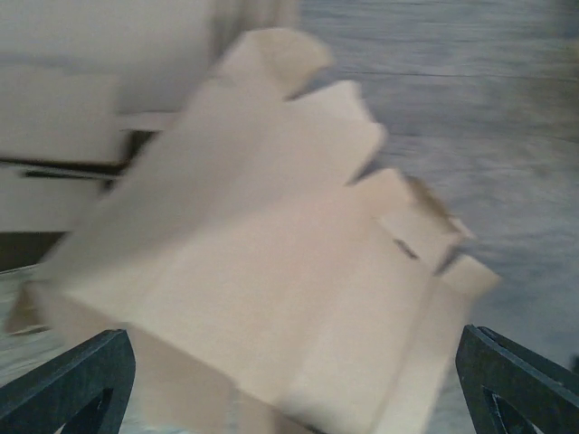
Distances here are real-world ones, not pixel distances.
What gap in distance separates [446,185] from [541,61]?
27.9cm

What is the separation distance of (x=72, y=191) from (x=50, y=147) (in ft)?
0.09

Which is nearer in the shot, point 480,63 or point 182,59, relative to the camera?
point 182,59

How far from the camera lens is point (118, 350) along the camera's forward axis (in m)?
0.09

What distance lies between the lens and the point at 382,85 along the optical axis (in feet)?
1.28

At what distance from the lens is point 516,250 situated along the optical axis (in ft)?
1.31

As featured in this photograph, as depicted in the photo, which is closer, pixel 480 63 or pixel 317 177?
pixel 317 177

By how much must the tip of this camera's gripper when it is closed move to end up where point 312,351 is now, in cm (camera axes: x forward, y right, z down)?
(20.3, 1.6, 7.6)

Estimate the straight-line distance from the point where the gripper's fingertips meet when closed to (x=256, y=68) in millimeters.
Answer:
183

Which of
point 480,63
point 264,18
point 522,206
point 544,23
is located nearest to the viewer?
point 264,18

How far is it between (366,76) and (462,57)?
15.3 centimetres

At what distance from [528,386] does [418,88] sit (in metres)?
0.40

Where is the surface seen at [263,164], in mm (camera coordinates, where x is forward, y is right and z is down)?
(241, -20, -38)

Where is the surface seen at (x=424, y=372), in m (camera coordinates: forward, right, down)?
(0.328, 0.123, 0.143)

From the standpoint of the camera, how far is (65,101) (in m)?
0.19

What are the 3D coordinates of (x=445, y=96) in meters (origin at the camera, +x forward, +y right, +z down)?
(0.417, 0.180, -0.147)

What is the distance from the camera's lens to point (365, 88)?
381mm

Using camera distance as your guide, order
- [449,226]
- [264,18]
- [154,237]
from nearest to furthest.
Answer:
[154,237] → [264,18] → [449,226]

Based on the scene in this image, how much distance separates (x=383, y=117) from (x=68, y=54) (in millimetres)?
286

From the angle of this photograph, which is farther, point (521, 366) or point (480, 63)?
point (480, 63)

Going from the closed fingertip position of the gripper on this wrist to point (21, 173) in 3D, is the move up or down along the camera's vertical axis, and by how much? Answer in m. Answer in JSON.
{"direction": "up", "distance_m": 0.059}

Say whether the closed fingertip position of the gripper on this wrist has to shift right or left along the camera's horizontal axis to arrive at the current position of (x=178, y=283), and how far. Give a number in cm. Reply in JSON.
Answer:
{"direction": "left", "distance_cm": 6.9}

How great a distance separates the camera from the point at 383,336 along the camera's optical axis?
32.3 cm

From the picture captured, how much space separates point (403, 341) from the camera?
328 millimetres

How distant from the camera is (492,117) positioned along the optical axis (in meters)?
0.43

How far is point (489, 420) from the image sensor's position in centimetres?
8.1

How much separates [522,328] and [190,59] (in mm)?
413
